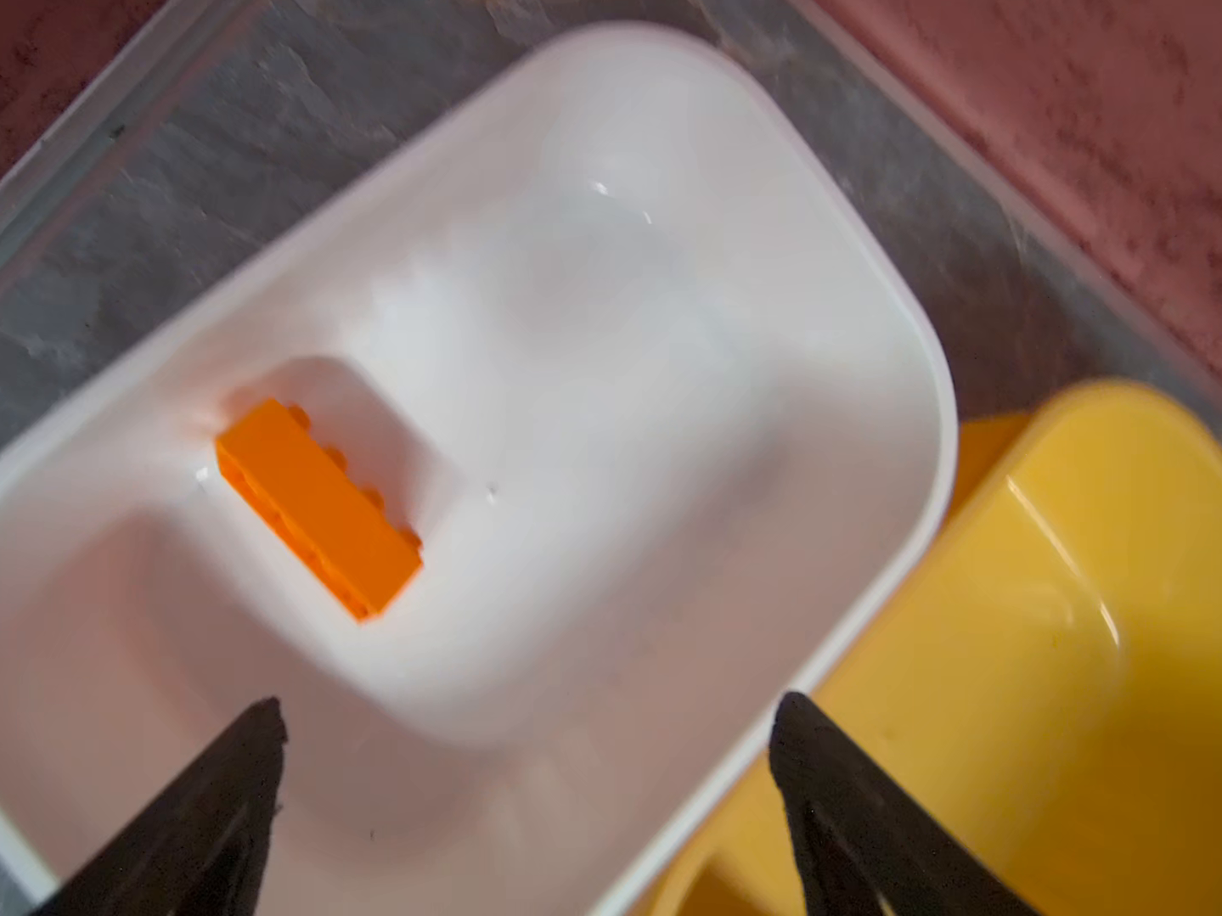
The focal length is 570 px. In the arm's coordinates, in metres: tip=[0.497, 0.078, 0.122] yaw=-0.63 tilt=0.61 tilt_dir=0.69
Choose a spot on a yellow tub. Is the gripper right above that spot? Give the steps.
Yellow tub: pixel (1129, 648)
Going straight down, the gripper lands at: (469, 603)
Gap right in the image ≈ 0.269 m
Gap up in the image ≈ -0.026 m
Image right, in the arm's axes = (cos(yaw), sin(yaw)) = (cos(-0.63), sin(-0.63)) = (0.808, -0.589)
Image up, in the arm's axes = (-sin(yaw), cos(yaw)) = (0.589, 0.808)
Move = gap right × image right + gap up × image up = 0.269 × (0.808, -0.589) + (-0.026) × (0.589, 0.808) = (0.202, -0.179) m
Target = tip + move = (0.497, 0.078) + (0.202, -0.179) = (0.699, -0.101) m
Distance to move = √(0.202² + (-0.179)²) = 0.270 m
Lined up (within 0.02 m)? 0.270 ≥ 0.02, so no
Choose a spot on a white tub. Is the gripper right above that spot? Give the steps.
White tub: pixel (599, 250)
Going straight down, the gripper lands at: (469, 603)
Gap right in the image ≈ 0.046 m
Gap up in the image ≈ 0.117 m
Image right, in the arm's axes = (cos(yaw), sin(yaw)) = (cos(-0.63), sin(-0.63)) = (0.808, -0.589)
Image up, in the arm's axes = (-sin(yaw), cos(yaw)) = (0.589, 0.808)
Move = gap right × image right + gap up × image up = 0.046 × (0.808, -0.589) + 0.117 × (0.589, 0.808) = (0.106, 0.067) m
Target = tip + move = (0.497, 0.078) + (0.106, 0.067) = (0.603, 0.145) m
Distance to move = √(0.106² + 0.067²) = 0.125 m
Lined up (within 0.02 m)? 0.125 ≥ 0.02, so no
